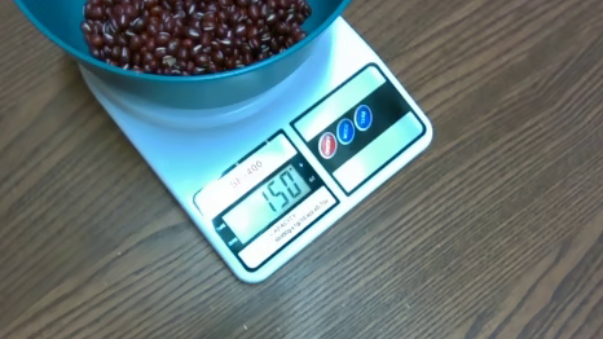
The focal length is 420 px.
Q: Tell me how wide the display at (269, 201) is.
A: 2.1 cm
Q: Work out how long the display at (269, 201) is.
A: 5.1 cm
